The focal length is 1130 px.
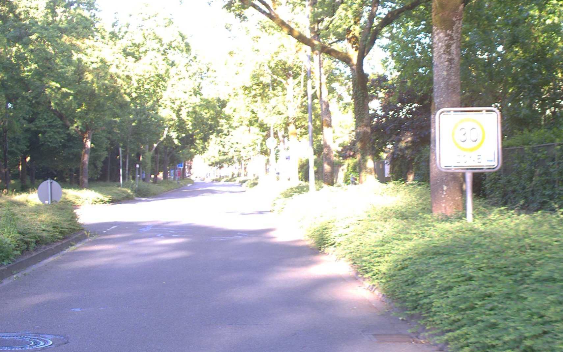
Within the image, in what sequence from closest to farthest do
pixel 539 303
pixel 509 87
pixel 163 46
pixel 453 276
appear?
pixel 539 303 → pixel 453 276 → pixel 509 87 → pixel 163 46

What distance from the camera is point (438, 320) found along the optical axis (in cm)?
1040

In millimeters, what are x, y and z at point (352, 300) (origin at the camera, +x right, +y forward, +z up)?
(852, 13626, -1492)

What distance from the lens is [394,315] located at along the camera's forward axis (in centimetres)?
1182

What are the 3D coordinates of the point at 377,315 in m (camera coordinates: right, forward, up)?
(1.04, 12.12, -1.49)

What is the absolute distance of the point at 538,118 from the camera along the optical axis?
3085cm

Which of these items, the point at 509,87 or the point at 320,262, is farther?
the point at 509,87

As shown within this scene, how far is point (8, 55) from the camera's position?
54.0 metres

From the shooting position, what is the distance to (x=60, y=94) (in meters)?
59.5

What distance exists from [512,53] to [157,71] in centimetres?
3189

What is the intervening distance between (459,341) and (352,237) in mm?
9097

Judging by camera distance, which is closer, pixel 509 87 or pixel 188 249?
pixel 188 249

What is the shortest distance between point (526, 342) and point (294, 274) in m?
10.3

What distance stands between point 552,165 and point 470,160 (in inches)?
579

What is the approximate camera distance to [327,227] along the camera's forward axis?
23.4m

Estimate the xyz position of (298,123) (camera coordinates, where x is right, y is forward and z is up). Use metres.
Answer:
(0.85, 57.86, 2.66)

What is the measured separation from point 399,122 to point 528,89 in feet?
48.6

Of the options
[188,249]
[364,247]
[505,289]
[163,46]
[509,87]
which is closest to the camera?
[505,289]

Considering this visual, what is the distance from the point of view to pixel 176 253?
70.3ft

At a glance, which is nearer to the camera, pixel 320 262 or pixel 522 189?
pixel 320 262

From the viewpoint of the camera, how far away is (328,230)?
71.6ft

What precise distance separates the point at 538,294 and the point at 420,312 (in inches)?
114

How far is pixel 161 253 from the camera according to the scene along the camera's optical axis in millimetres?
21478
